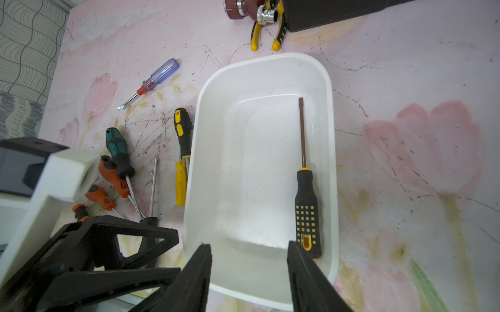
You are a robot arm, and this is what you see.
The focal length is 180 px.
Test item: indicate whether the black-and-yellow screwdriver located at (306, 200) is located left or right of the gripper. Right
In the direction the fingers point, how far is the black-and-yellow screwdriver located at (306, 200) ahead of the jaws? 3.8 in
Gripper needs to go left or right to reach the orange screwdriver located at (96, 194)? Left
